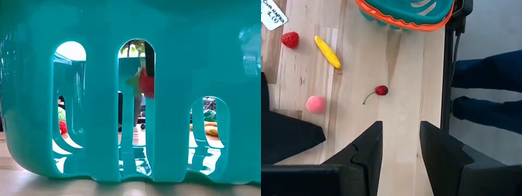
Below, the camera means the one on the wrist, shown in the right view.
Projected onto the approach axis, the distance from the fingertips to the label card seen at (269, 12) comes to 22.1 cm.
The lateral offset of the label card seen at (269, 12) from the gripper fingertips is 20.7 cm left.
In the wrist camera frame, the gripper points at the label card seen at (269, 12) by going up.
